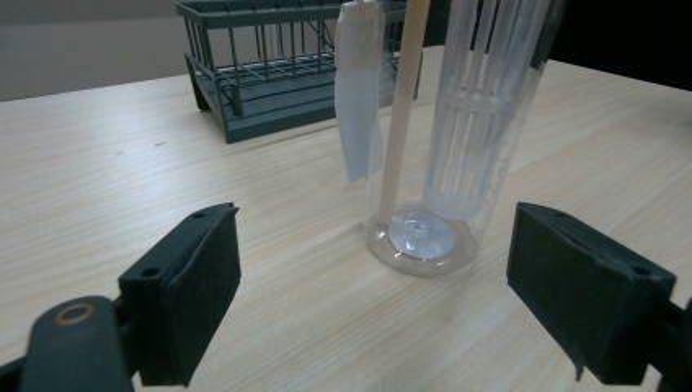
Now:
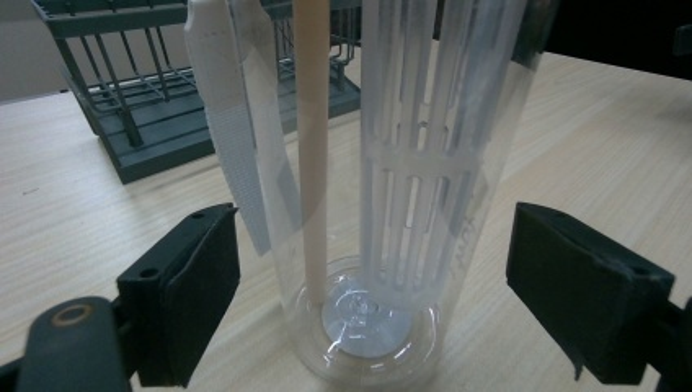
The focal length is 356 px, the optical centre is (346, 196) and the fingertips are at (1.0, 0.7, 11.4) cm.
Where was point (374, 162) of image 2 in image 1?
[448, 107]
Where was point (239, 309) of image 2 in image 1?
[328, 225]
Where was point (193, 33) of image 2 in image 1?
[343, 23]
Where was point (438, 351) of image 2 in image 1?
[474, 259]
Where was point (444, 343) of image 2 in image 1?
[479, 256]
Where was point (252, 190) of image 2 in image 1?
[359, 131]
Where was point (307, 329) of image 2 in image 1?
[378, 240]
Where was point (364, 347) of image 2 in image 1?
[421, 253]
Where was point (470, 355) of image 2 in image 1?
[497, 265]
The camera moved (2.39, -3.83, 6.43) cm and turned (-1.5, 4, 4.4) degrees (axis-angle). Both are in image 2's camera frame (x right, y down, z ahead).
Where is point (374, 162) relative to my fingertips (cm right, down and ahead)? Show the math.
Match in image 1: (448, 107)
Lens distortion: small
Corrected for the turn = (448, 107) rotated by (1.5, -4, -4.4) degrees = (415, 92)
Disparity in y = 92 − 162 = -70 px
Pixels from centre = 92 − 196 = -104 px
Depth = (focal length × move down − pixels from centre × move ahead) ÷ disparity = (356 × (-3.83) − (-104) × 6.43) ÷ (-70) = (-1363.48 − (-668.72)) ÷ (-70) = -694.76 ÷ (-70) = 9.9 cm
Right of the camera = (x − centre x) × depth ÷ focal length = (374 − 346) × 9.9 ÷ 356 = 0.8 cm
Down from the camera = (y − centre y) × depth ÷ focal length = (162 − 196) × 9.9 ÷ 356 = -0.9 cm
Offset = (right, down, depth) − fingertips = (0.8, -0.9, 9.9) − (1.0, 0.7, 11.4) = (-0.2, -1.6, -1.5) cm
Is that point where the fingertips would close? no
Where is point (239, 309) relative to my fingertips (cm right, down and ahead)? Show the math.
Match in image 1: (328, 225)
Lens distortion: small
Corrected for the turn = (328, 225) rotated by (1.5, -4, -4.4) degrees = (305, 218)
Disparity in y = 218 − 309 = -91 px
Pixels from centre = 218 − 196 = 22 px
Depth = (focal length × move down − pixels from centre × move ahead) ÷ disparity = (356 × (-3.83) − 22 × 6.43) ÷ (-91) = (-1363.48 − 141.46) ÷ (-91) = -1504.94 ÷ (-91) = 16.5 cm
Right of the camera = (x − centre x) × depth ÷ focal length = (239 − 346) × 16.5 ÷ 356 = -5.0 cm
Down from the camera = (y − centre y) × depth ÷ focal length = (309 − 196) × 16.5 ÷ 356 = 5.2 cm
Offset = (right, down, depth) − fingertips = (-5.0, 5.2, 16.5) − (1.0, 0.7, 11.4) = (-6.0, 4.5, 5.1) cm
Is that point where the fingertips would close? no
